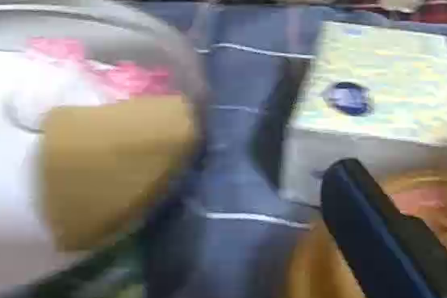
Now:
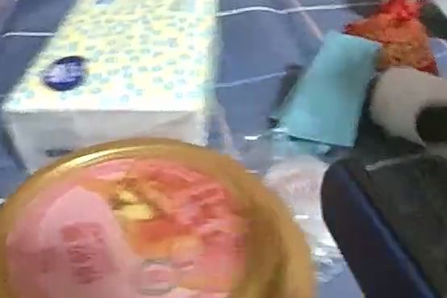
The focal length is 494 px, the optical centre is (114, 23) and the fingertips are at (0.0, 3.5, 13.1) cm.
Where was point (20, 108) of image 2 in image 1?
[310, 126]
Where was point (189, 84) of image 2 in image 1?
out of view
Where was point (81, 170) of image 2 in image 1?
[405, 194]
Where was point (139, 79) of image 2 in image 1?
[423, 116]
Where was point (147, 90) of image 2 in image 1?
[432, 128]
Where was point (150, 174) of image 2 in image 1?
out of view
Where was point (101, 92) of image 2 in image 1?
[391, 123]
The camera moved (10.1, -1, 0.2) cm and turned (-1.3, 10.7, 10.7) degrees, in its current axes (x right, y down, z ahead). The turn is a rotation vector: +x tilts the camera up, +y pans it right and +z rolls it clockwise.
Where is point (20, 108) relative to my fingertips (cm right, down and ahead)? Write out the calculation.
Match in image 1: (310, 126)
Lens distortion: too large to triangulate
Depth by eye ~ 22.4 cm
Right of the camera ~ -4.4 cm
Down from the camera ~ 4.0 cm
Offset = (right, down, depth) - fingertips = (-4.4, 4.0, 22.4) - (0.0, 3.5, 13.1) = (-4.4, 0.5, 9.3) cm
Between the fingers? no
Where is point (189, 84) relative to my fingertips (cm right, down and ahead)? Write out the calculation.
Match in image 1: out of view, so can't triangulate
Depth by eye ~ 21.6 cm
Right of the camera = (x - centre x) * depth / focal length = (189 - 114) * 21.6 / 494 = 3.3 cm
Down from the camera = (y - centre y) * depth / focal length = (84 - 23) * 21.6 / 494 = 2.7 cm
Offset = (right, down, depth) - fingertips = (3.3, 2.7, 21.6) - (0.0, 3.5, 13.1) = (3.3, -0.8, 8.5) cm
Between the fingers? no
